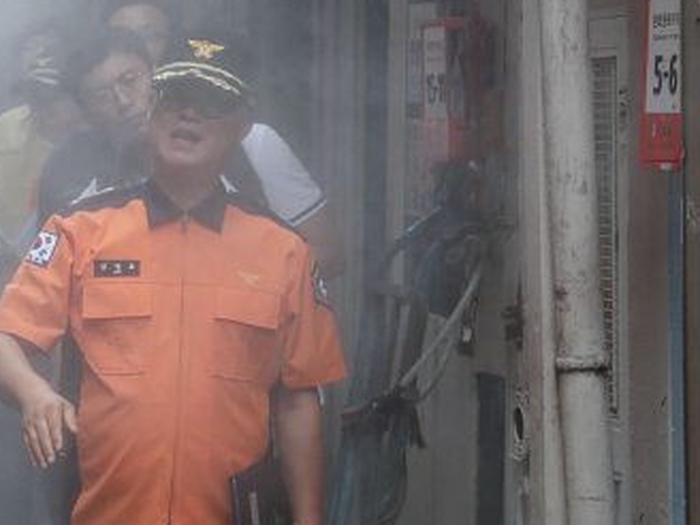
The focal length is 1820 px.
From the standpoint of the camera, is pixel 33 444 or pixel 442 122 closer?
pixel 33 444

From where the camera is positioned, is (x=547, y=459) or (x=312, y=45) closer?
(x=547, y=459)

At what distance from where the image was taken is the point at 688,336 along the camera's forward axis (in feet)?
10.1

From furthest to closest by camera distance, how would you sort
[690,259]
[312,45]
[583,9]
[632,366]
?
1. [312,45]
2. [632,366]
3. [583,9]
4. [690,259]

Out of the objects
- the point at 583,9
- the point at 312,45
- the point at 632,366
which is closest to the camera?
the point at 583,9

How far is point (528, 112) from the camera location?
15.6 feet

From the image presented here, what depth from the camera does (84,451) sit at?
4.77 meters

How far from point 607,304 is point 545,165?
1051 millimetres

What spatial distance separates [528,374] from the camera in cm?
516

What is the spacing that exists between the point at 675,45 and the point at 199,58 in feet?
4.28

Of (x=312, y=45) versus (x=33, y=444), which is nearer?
(x=33, y=444)

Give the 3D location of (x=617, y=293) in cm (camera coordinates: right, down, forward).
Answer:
(77, 9, 530)

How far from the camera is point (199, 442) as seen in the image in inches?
186

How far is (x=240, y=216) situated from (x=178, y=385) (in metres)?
0.49

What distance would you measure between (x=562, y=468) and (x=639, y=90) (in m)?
1.26

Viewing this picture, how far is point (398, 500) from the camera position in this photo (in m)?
5.22

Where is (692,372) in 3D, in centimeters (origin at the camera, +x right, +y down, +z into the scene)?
(57, 18, 306)

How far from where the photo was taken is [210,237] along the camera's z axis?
4.80 m

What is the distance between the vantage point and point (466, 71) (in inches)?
227

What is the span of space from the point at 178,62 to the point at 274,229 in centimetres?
53

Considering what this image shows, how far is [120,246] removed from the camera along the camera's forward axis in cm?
476

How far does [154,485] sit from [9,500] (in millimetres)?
4109

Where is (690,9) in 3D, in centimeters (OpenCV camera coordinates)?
(56, -42, 304)
